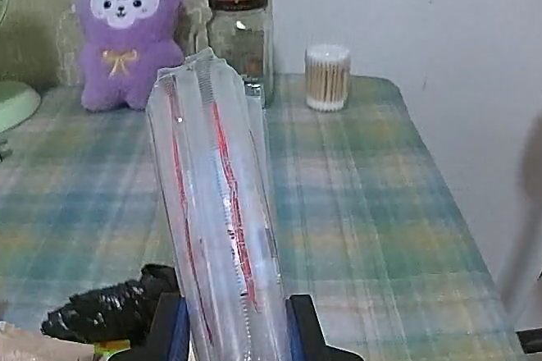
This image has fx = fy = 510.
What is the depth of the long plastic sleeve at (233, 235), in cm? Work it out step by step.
True size ~ 2.4 cm
Edges: (175, 248), (271, 228)
Size in the image = sqrt((271 - 175)**2 + (248 - 228)**2) = 98 px
Depth = focal length * true size / size in the image = 510 * 2.4 / 98 = 12.5 cm
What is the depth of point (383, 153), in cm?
51.7
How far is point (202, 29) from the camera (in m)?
0.688
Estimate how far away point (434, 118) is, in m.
0.737
